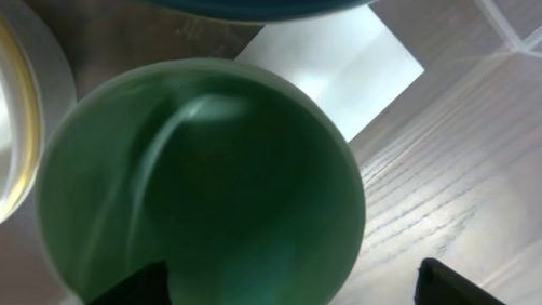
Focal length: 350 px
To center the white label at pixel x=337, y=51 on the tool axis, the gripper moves 3 centimeters right and 4 centimeters up.
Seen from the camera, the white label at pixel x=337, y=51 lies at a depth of 17 centimeters.
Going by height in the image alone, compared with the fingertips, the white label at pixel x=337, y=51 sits higher.
